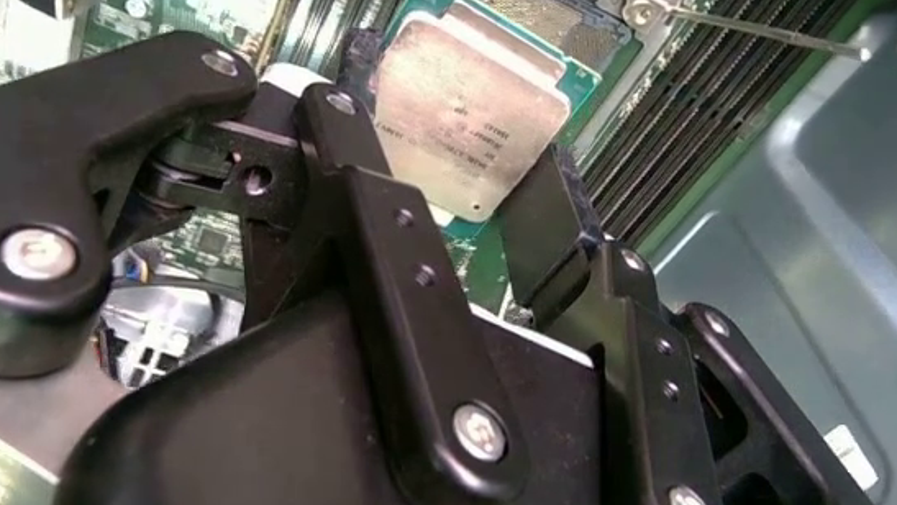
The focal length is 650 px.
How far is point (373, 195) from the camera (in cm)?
9.0
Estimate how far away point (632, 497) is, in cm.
7.2
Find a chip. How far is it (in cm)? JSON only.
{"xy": [474, 120], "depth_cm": 14.6}
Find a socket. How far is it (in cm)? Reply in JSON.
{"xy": [555, 5], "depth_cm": 20.4}
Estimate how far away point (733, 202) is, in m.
0.23
